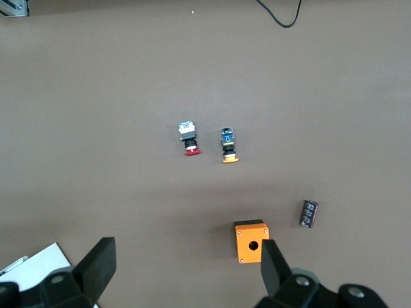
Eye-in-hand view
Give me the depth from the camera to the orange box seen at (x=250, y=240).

55.9 cm.

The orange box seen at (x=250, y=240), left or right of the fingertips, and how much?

Right by 11.3 cm.

